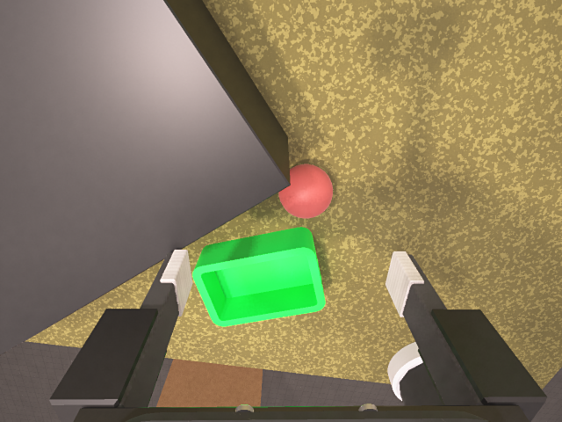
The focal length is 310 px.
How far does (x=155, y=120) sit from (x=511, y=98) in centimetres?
23.5

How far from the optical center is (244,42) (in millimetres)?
203

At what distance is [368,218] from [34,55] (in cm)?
23.0

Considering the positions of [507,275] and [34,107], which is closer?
[34,107]

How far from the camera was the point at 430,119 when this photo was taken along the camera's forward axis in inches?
8.85

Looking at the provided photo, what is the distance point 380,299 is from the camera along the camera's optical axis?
0.302 metres

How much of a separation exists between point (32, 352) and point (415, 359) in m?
2.098

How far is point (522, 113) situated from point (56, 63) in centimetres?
28.0

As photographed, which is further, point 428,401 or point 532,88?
point 428,401

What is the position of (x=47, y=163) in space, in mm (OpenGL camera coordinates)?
(-105, 21, -140)

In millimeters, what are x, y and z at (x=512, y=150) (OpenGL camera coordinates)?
(175, 45, -235)

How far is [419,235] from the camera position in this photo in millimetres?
269

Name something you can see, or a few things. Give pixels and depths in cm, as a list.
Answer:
- box (118, 148): 13.7 cm
- ball (306, 192): 20.9 cm
- tray (260, 280): 28.8 cm

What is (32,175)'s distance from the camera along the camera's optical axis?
143 mm

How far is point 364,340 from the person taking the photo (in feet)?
1.074

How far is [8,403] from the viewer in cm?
188.1

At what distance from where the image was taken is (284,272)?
0.932 feet

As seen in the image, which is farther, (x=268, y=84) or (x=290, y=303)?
(x=290, y=303)
